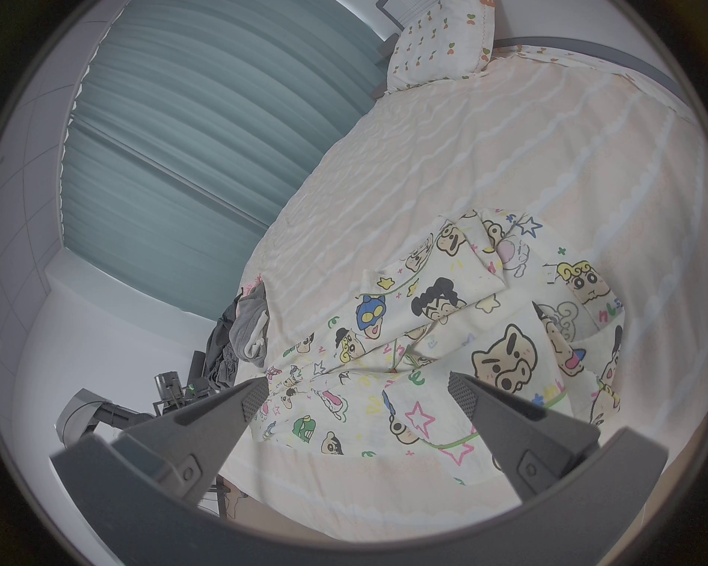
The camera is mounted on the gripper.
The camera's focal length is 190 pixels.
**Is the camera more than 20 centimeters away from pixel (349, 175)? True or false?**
true

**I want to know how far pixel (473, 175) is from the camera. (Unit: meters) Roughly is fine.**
approx. 0.22 meters

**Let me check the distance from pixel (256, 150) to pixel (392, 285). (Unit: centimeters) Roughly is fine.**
approx. 153 centimeters

